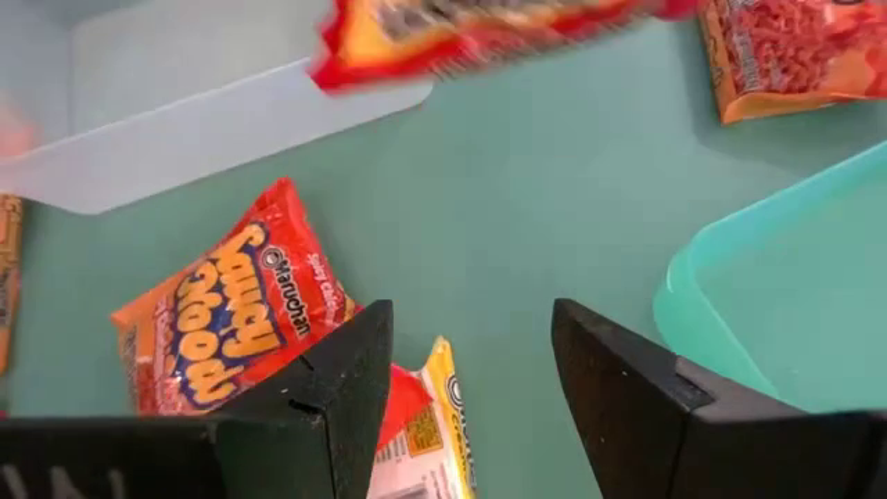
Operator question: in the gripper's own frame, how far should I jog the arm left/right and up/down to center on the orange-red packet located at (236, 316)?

Shift 3.9 inches to the left and 1.5 inches down.

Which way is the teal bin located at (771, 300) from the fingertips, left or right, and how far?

5.9 inches to the right or so.

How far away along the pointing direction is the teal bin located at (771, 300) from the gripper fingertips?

It's 3.9 inches.

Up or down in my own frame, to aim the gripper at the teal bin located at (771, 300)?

For pointing at the teal bin located at (771, 300), the required vertical shift in the tool frame is down.

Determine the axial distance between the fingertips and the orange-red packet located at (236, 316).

2.9 inches or so.

